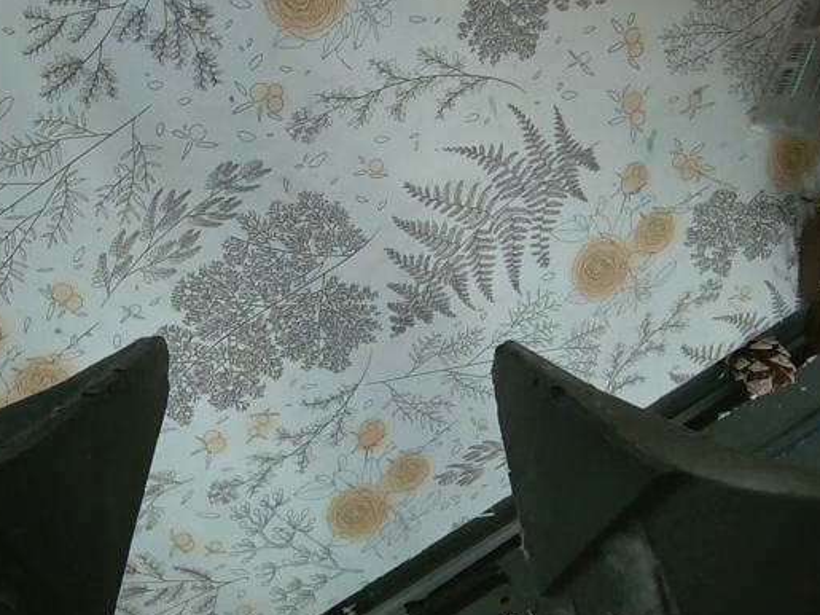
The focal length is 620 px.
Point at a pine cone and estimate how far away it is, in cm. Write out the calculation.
Location: (763, 364)
Endpoints: (749, 343), (773, 387)
Apparent size = √((773 − 749)² + (387 − 343)²) = 50 px
Actual size ≈ 3.4 cm
Distance = focal length × actual size / apparent size = 620 × 3.4 / 50 = 42.2 cm
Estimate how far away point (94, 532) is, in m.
0.104
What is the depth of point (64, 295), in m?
0.314
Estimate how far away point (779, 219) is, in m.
0.402
